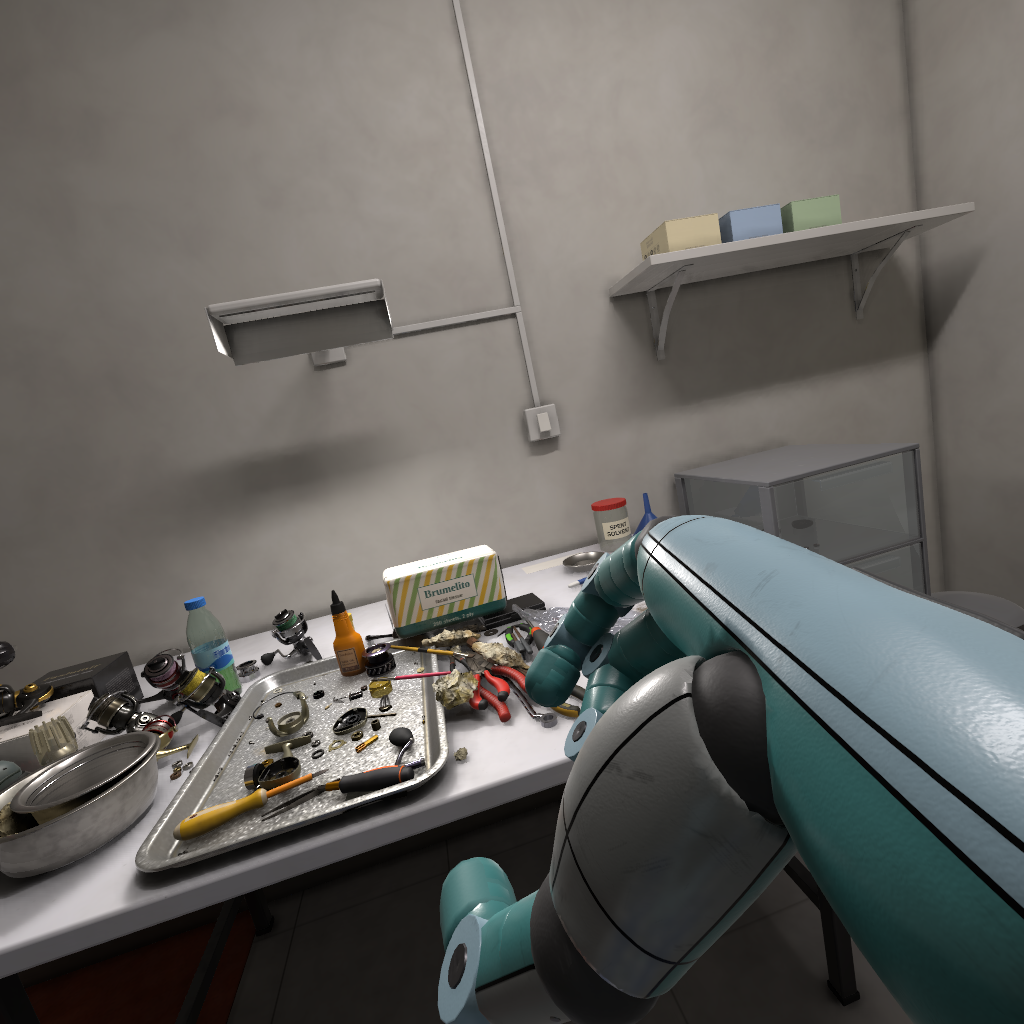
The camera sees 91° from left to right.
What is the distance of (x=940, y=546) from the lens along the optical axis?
5.497ft

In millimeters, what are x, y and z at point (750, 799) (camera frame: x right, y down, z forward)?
(36, 43, 74)

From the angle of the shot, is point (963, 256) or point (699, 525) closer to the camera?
point (699, 525)

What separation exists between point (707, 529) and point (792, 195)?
5.753 ft

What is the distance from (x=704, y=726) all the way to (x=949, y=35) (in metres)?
2.129

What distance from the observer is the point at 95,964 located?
1276mm

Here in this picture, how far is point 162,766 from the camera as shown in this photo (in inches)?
28.24

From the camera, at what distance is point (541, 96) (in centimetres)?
125.3

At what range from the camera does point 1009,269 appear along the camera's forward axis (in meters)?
1.322

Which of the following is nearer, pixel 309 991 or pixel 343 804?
pixel 343 804

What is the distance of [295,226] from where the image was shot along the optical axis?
1180mm

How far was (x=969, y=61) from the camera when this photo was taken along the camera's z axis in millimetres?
1299

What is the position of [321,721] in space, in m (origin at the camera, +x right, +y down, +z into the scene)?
(-0.283, 0.311, 0.741)

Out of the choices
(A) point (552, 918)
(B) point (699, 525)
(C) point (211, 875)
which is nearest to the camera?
(A) point (552, 918)

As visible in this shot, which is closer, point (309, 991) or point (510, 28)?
point (309, 991)

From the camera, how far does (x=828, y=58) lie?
139.0cm

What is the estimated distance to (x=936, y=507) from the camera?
5.422 feet

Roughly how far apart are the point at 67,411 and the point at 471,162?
1117mm

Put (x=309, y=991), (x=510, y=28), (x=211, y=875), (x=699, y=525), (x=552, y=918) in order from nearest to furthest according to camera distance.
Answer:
(x=552, y=918) < (x=699, y=525) < (x=211, y=875) < (x=309, y=991) < (x=510, y=28)

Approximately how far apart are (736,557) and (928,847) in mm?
56

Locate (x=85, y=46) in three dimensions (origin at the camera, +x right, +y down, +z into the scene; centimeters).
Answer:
(-90.6, -98.9, 106.0)

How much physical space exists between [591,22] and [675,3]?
0.241m

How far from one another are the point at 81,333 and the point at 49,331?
0.062 m
